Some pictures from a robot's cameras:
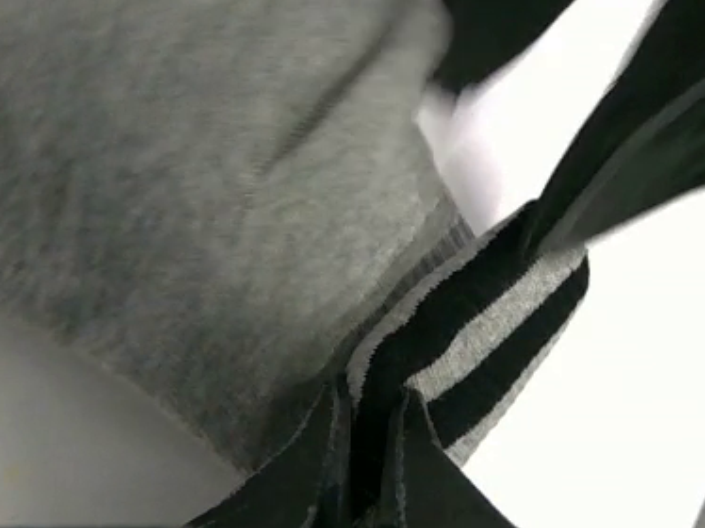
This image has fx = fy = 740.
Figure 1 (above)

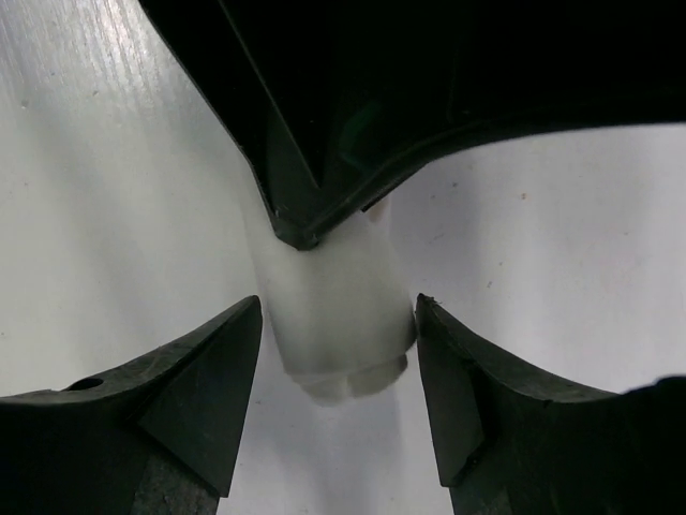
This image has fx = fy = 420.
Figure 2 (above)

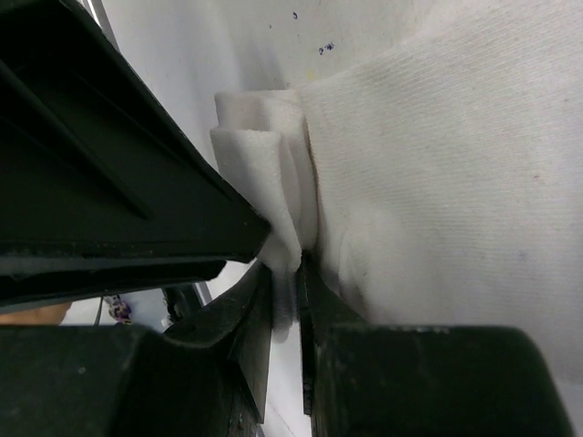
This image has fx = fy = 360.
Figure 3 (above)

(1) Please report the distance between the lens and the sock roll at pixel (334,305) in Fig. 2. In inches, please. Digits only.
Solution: 5.0
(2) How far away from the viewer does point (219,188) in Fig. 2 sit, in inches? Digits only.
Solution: 6.0
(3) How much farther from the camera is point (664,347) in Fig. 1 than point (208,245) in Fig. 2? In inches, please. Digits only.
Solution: 3.8
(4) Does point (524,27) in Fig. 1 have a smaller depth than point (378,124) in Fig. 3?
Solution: No.
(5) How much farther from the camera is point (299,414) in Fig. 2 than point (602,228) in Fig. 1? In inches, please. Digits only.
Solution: 1.8
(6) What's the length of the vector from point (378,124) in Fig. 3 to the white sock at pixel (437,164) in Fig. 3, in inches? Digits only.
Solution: 0.8
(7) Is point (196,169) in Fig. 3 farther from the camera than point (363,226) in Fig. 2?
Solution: No.
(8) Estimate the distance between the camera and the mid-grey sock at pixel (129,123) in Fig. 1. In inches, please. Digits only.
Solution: 5.0
